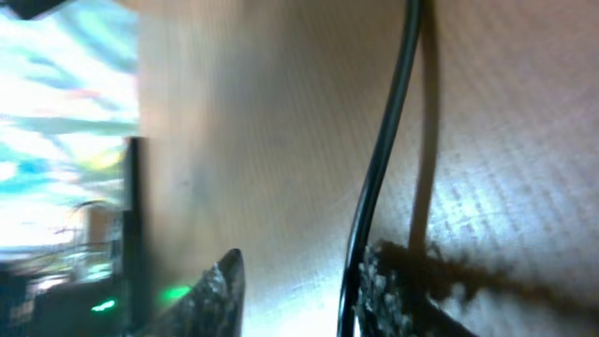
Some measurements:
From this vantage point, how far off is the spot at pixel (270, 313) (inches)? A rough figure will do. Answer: 5in from the camera.
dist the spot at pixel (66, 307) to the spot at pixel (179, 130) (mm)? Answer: The distance is about 214mm.
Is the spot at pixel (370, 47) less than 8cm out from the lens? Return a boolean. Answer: False
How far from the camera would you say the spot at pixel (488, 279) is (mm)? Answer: It's about 69mm away.
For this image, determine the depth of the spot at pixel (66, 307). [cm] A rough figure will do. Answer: Roughly 30cm.
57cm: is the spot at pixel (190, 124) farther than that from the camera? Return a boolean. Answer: False
